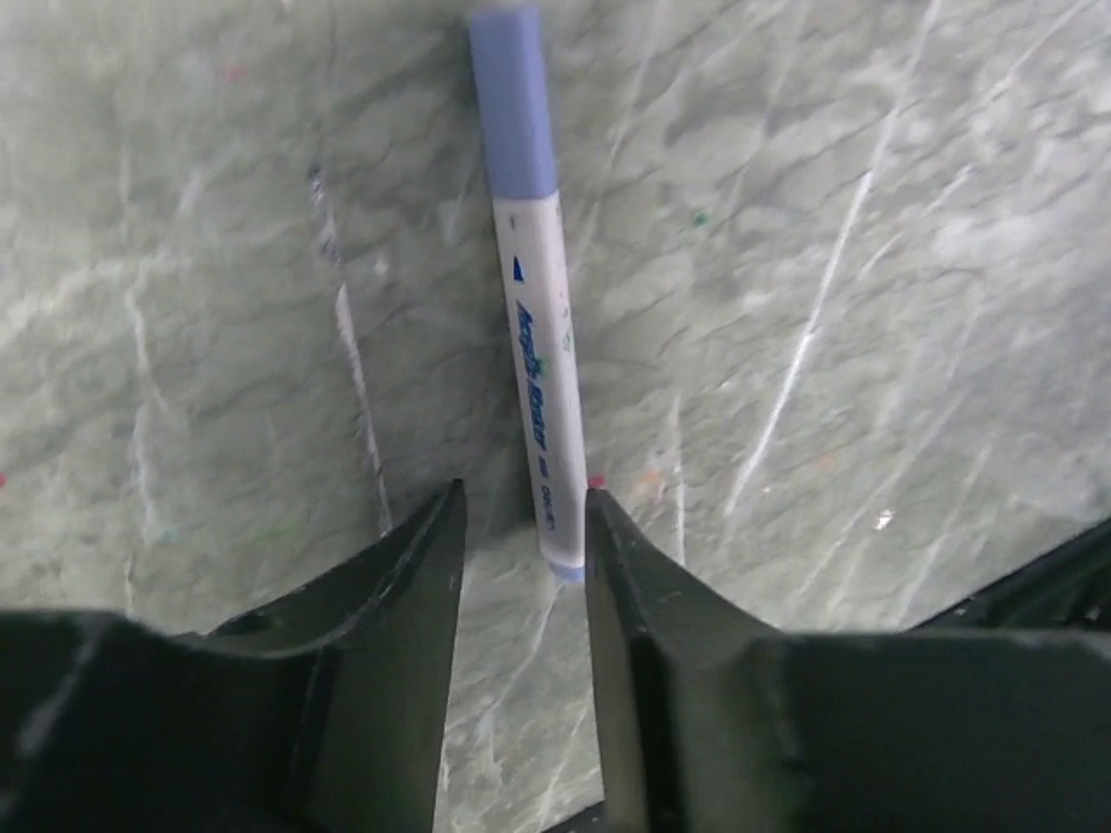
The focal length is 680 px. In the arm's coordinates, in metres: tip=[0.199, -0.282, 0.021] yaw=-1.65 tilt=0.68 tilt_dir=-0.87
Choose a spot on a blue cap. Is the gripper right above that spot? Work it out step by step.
Blue cap: at (507, 52)
Spot straight below the gripper: (504, 480)
Error right in the image ~ -0.002 m
Error up in the image ~ 0.087 m
Image right, in the arm's axes = (cos(yaw), sin(yaw)) = (cos(-1.65), sin(-1.65)) = (-0.079, -0.997)
Image up, in the arm's axes = (-sin(yaw), cos(yaw)) = (0.997, -0.079)
Move = error right * image right + error up * image up = -0.002 * (-0.079, -0.997) + 0.087 * (0.997, -0.079) = (0.087, -0.005) m
New position = tip + move = (0.199, -0.282) + (0.087, -0.005) = (0.286, -0.287) m
Length of the move = sqrt(0.087**2 + (-0.005)**2) = 0.087 m
Lined up (within 0.02 m)? 0.087 >= 0.02, so no
